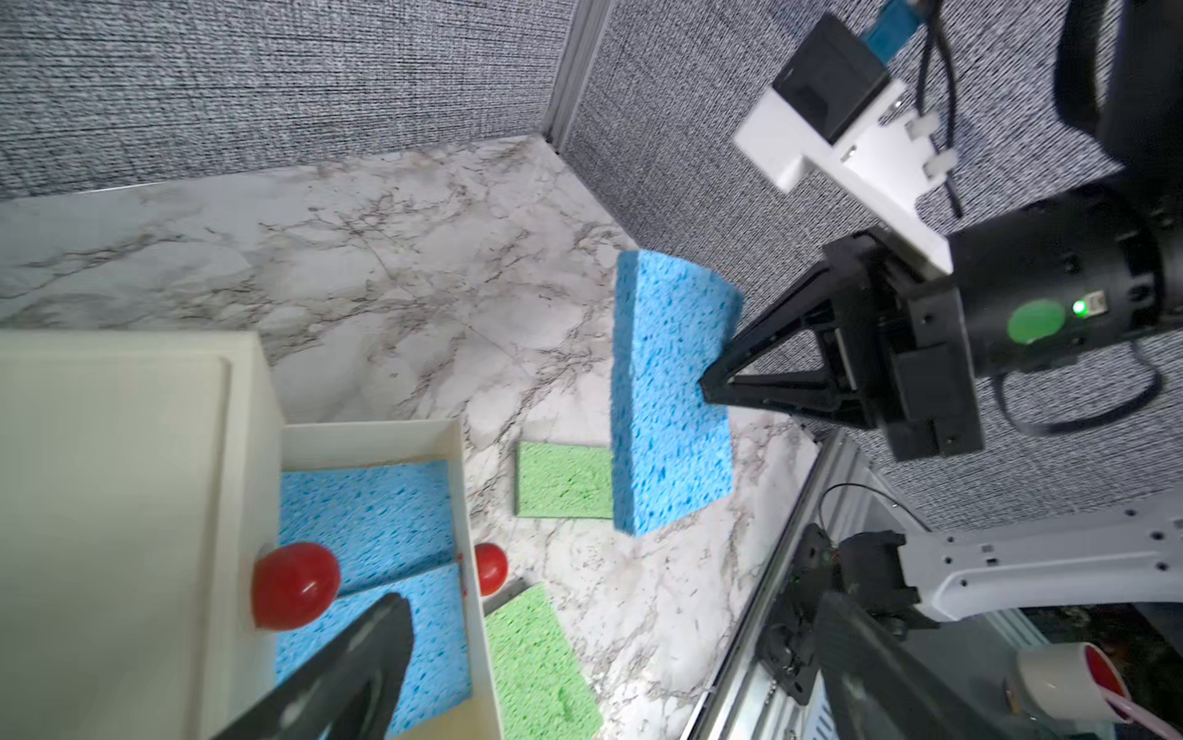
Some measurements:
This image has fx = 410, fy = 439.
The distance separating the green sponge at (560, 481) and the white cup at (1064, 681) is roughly 28 inches.
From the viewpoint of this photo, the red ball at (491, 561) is 10 inches away.
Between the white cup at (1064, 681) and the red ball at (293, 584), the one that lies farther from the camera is the white cup.
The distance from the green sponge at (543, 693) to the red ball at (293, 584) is 10 inches.
